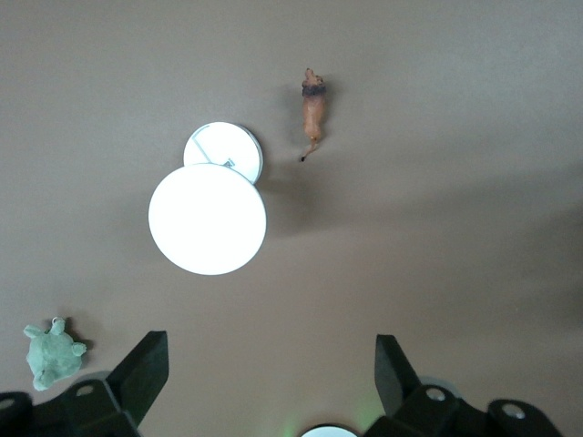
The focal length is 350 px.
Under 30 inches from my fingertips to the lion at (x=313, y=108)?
Yes
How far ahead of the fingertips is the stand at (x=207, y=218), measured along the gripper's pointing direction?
19.6 centimeters
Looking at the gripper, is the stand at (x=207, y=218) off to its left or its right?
Left
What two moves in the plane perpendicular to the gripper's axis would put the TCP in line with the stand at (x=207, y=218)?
7.8 centimeters to the left / 4.9 centimeters up
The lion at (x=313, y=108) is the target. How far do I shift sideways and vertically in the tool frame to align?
3.7 centimeters to the right / 19.1 centimeters up
